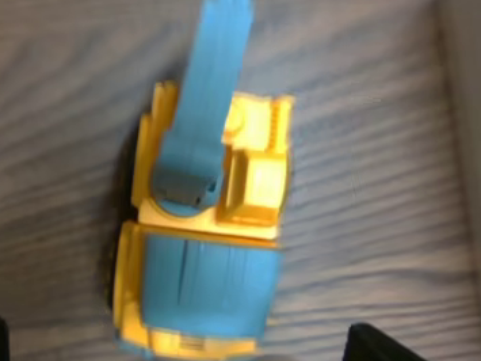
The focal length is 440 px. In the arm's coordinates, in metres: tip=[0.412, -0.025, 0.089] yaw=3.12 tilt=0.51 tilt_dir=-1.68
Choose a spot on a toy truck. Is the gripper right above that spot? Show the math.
Toy truck: at (197, 269)
Going straight down, the gripper lands at: (171, 306)
Error right in the picture ≈ 0.007 m
Error up in the picture ≈ 0.011 m
Picture right, in the arm's axes = (cos(yaw), sin(yaw)) = (cos(3.12), sin(3.12)) = (-1.000, 0.022)
Picture up, in the arm's axes = (-sin(yaw), cos(yaw)) = (-0.022, -1.000)
Move = error right × picture right + error up × picture up = 0.007 × (-1.000, 0.022) + 0.011 × (-0.022, -1.000) = (-0.007, -0.011) m
Goal = tip + move = (0.412, -0.025) + (-0.007, -0.011) = (0.405, -0.036) m
Length of the move = √((-0.007)² + (-0.011)²) = 0.013 m
Lined up (within 0.02 m)? 0.013 < 0.02, so yes
